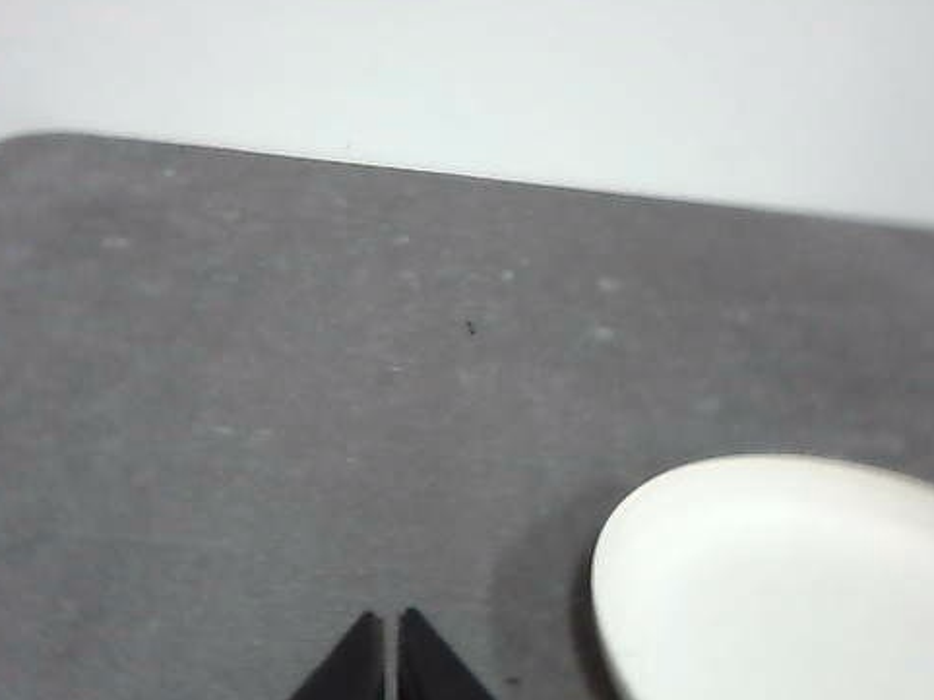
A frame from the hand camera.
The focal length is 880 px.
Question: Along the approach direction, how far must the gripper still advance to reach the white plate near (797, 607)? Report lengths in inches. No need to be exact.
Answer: Estimated 6 inches.

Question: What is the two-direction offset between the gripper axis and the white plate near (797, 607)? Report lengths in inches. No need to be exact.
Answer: You'd move 6 inches to the right and 4 inches down.

